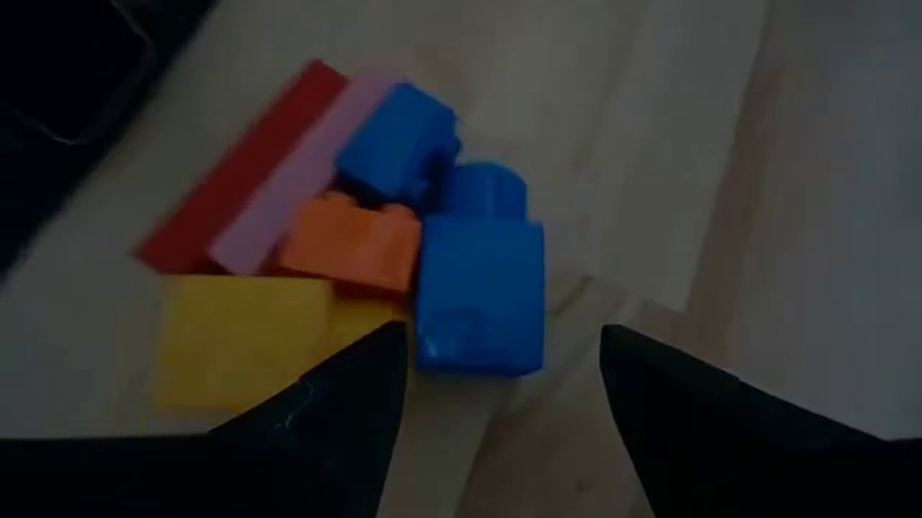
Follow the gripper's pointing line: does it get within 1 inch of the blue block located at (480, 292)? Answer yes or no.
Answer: yes
